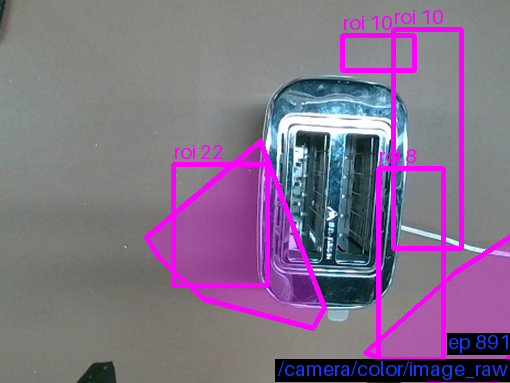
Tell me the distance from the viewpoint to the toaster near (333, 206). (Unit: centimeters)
44.8
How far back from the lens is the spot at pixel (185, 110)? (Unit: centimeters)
62.3
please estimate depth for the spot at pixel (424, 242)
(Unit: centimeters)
63.4
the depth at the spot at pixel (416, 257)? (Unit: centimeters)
63.6
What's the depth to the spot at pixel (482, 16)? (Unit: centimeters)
60.8
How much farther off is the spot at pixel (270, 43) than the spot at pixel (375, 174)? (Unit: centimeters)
16.3
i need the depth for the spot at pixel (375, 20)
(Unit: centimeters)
61.0
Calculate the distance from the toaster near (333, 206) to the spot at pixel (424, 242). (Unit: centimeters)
26.2
